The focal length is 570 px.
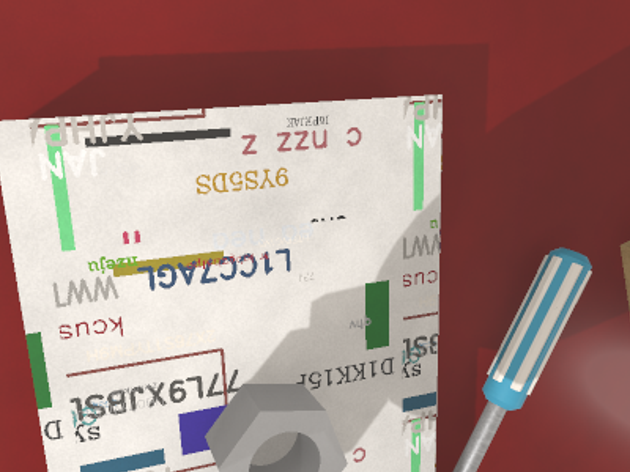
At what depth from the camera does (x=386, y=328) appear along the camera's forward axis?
0.688 ft

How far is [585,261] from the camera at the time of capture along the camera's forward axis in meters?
0.259

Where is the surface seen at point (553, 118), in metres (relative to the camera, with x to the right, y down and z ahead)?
(0.101, -0.050, 0.261)

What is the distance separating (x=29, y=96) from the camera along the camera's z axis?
0.585ft

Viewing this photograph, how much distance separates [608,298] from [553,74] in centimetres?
11.2

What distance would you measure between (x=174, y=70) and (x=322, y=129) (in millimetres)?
57

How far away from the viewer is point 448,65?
23.6 centimetres

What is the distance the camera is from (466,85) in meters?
0.241

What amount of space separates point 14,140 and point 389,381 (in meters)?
0.151

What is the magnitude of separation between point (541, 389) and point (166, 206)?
0.691 ft

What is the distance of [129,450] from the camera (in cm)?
18.0

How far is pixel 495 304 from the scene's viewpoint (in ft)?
0.880

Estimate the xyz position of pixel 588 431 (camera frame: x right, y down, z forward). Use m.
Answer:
(0.137, 0.100, 0.306)

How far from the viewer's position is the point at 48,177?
15.6cm
